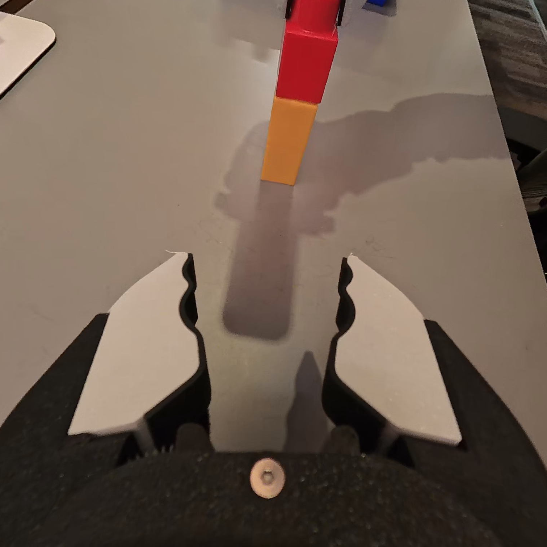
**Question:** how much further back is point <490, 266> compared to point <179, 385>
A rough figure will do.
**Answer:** 0.20 meters

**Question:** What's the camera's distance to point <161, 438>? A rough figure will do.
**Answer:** 0.07 meters

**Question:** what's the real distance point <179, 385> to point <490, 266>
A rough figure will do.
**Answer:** 0.29 meters

